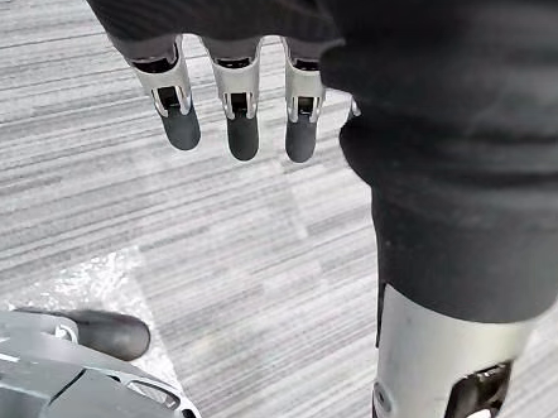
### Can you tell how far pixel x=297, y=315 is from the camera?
0.604 m

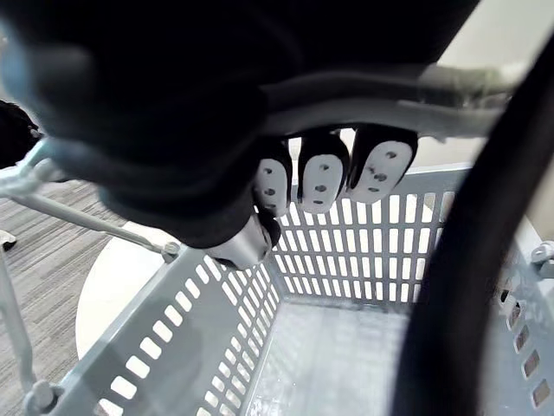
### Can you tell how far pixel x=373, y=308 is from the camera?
0.324 m

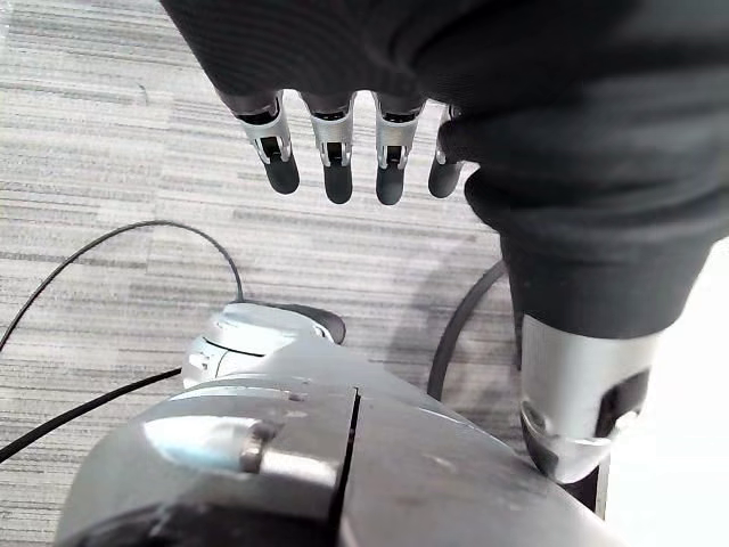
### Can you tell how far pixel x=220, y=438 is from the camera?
0.082 m

